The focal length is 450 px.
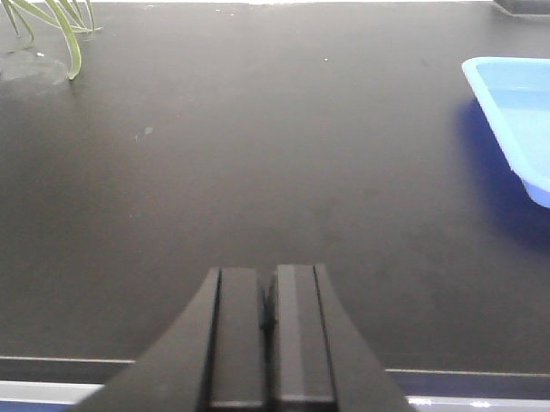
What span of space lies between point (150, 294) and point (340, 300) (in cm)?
11.6

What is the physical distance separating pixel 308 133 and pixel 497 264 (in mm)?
205

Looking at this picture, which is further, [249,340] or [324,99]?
[324,99]

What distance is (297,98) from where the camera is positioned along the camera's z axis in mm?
491

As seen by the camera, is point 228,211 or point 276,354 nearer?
point 276,354

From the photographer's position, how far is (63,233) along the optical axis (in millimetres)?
322

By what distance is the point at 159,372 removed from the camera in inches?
2.93

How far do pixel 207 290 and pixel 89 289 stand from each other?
206mm

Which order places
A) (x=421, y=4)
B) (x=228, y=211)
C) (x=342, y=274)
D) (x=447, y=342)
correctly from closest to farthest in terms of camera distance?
1. (x=447, y=342)
2. (x=342, y=274)
3. (x=228, y=211)
4. (x=421, y=4)

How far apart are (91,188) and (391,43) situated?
0.455 metres

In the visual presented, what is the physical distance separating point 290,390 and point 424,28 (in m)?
0.699

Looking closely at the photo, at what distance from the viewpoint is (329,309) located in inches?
3.83

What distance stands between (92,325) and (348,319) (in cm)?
21.1

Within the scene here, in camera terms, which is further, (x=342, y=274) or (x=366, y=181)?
(x=366, y=181)

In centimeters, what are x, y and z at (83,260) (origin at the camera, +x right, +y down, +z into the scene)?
(-12.8, 3.6, 30.1)

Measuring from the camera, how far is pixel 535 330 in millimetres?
258

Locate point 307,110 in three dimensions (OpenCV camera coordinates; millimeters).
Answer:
(34, -101, 469)

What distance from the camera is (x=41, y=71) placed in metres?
0.554

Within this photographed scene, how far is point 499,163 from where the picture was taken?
1.261ft

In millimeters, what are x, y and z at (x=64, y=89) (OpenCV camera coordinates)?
(-244, -136, 513)

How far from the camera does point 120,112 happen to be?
466 millimetres

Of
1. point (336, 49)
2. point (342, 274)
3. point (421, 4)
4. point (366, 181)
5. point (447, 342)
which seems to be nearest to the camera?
point (447, 342)

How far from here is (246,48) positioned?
0.616 meters
